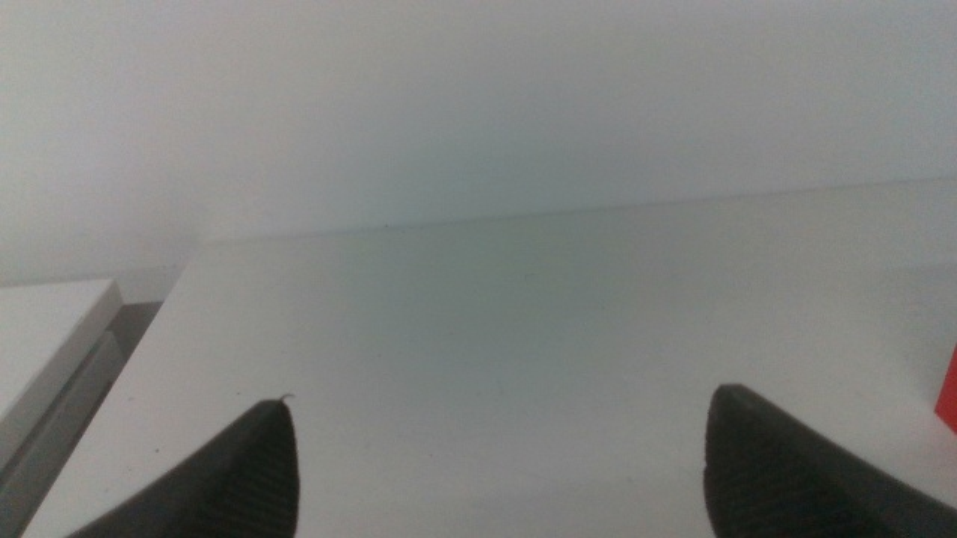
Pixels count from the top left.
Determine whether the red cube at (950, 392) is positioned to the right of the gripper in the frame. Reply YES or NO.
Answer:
YES
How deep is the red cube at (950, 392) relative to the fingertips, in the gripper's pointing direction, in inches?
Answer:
9in.
